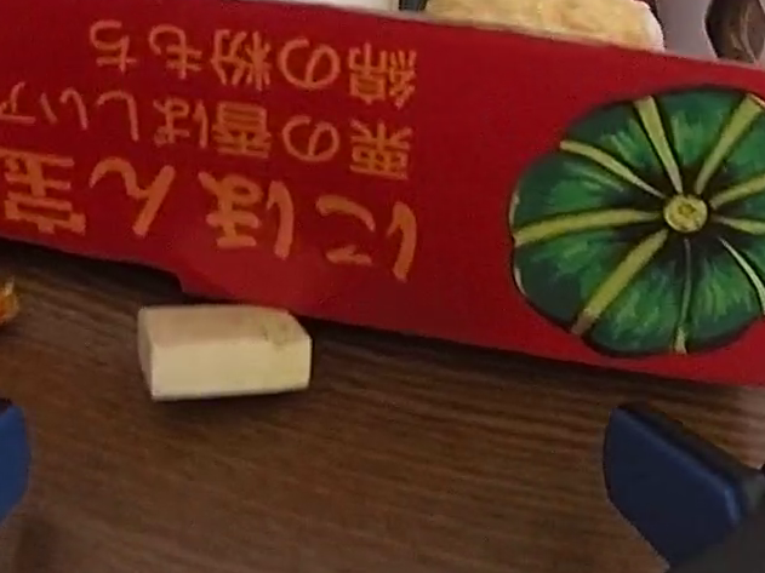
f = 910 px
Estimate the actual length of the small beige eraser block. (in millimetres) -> 33 millimetres
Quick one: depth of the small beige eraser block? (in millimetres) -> 166 millimetres
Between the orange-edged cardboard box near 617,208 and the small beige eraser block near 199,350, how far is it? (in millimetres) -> 80 millimetres
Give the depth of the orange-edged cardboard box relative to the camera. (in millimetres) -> 151 millimetres
